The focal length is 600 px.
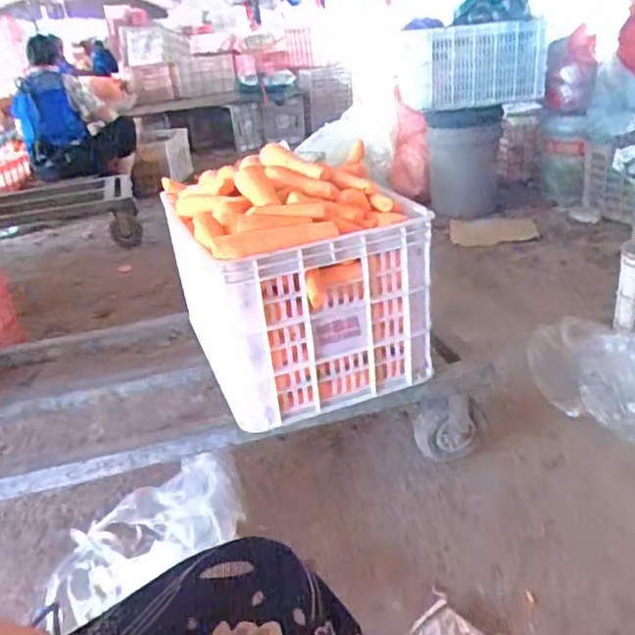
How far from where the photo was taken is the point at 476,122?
88.11 inches

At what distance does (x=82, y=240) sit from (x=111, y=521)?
1770 millimetres

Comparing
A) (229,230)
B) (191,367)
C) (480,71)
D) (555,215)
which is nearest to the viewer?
(229,230)

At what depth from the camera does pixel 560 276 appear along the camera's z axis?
1.936 meters

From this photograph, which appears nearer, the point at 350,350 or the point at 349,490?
the point at 350,350

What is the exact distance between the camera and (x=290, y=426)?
3.097 ft

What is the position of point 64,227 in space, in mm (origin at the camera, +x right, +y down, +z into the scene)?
(-1059, -375, 2519)

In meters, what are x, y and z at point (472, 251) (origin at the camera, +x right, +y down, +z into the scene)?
(0.548, -0.233, 2.125)

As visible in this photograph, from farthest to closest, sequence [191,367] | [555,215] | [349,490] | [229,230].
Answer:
[555,215], [349,490], [191,367], [229,230]

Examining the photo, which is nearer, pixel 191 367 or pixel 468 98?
pixel 191 367

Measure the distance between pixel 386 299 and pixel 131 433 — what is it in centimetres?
78.7

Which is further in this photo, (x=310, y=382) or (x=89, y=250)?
(x=89, y=250)

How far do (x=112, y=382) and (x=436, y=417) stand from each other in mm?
592

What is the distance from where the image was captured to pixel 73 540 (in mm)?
1019

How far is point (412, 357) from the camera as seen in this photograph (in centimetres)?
96.7

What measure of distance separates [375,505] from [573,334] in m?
0.541

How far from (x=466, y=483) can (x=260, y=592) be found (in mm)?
922

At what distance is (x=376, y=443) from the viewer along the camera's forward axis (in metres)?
1.291

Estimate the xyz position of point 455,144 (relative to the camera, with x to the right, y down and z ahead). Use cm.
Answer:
(52.8, -66.4, 231.1)

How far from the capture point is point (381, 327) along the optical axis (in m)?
0.923

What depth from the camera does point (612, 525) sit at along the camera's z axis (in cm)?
109.1

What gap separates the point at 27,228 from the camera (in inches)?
101.84

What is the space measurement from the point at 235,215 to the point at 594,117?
5.370ft
